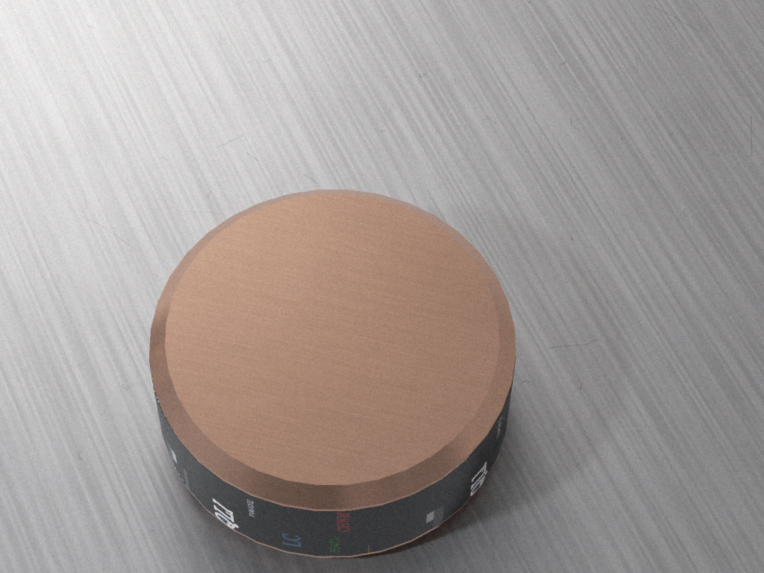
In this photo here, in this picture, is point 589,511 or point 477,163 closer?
point 589,511

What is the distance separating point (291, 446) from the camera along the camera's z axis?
1.454ft

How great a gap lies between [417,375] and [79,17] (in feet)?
0.535

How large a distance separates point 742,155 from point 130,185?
0.162 m

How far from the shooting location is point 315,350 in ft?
1.496

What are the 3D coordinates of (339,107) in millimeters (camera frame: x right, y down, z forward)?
(-12, -48, 534)

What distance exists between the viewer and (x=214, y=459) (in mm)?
444

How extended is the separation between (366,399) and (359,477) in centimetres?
2.0

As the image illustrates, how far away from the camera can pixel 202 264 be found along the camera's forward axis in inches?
18.40

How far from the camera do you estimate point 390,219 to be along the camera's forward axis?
0.474 meters

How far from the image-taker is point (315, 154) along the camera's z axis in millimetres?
526

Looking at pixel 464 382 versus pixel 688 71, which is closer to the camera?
pixel 464 382

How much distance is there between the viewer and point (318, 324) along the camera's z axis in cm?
45.9

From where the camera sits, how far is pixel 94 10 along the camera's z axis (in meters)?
0.550

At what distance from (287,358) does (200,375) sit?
2.0 cm

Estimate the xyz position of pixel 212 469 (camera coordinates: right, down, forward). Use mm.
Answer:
(-38, 41, 444)

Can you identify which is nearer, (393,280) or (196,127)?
(393,280)
